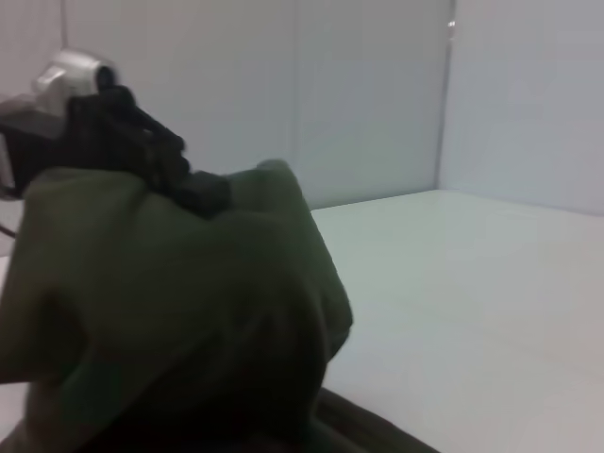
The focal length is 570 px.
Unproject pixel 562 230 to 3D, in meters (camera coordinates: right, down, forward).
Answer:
(0.418, 0.005, 0.948)

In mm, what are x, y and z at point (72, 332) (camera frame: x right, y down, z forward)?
(-105, 47, 256)

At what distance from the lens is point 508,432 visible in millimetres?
386

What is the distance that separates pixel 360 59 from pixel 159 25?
0.411 meters

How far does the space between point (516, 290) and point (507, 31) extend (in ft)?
2.193

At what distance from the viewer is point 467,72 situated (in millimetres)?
1216

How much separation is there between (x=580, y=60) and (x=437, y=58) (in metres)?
0.305

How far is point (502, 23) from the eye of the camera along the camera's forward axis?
113.5 cm

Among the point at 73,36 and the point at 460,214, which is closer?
the point at 73,36

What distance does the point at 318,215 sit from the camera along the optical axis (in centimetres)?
106.4

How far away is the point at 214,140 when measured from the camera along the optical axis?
94.8cm

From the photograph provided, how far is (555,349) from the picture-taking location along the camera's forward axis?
1.683 ft

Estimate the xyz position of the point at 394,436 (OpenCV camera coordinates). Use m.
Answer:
(0.056, 0.135, 0.373)

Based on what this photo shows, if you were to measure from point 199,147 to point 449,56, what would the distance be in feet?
2.044

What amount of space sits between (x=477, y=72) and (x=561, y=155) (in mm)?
257

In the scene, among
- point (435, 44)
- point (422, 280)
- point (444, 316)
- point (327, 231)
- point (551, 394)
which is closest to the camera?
point (551, 394)

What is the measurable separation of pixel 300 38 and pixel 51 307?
0.846 metres

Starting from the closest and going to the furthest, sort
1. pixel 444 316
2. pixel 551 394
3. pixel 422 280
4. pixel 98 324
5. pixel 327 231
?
pixel 98 324, pixel 551 394, pixel 444 316, pixel 422 280, pixel 327 231

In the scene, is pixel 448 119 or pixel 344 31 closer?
pixel 344 31

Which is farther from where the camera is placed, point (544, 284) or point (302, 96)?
point (302, 96)

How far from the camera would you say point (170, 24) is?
0.857 m

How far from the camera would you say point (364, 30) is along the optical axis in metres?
1.093

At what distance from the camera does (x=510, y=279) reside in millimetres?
702
